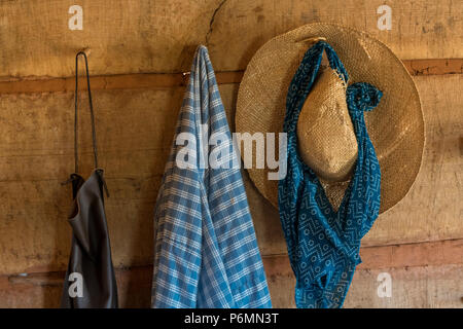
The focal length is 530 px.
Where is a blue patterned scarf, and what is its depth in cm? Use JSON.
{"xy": [311, 204], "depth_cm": 115.6}
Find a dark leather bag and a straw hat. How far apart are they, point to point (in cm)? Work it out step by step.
Dark leather bag: at (87, 231), depth ~ 116.6 cm
Straw hat: at (331, 110), depth ~ 111.2 cm
Difference in the image plane ~ 58.8 cm
Depth difference = 116.6 - 111.2 = 5.4 cm
Total distance = sqrt(difference in the image plane**2 + depth difference**2) = sqrt(58.8**2 + 5.4**2) = 59.0 cm
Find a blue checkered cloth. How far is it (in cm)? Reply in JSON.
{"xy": [205, 215], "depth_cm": 114.2}
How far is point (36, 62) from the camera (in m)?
1.248
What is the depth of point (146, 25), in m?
1.247
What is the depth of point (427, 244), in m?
1.317
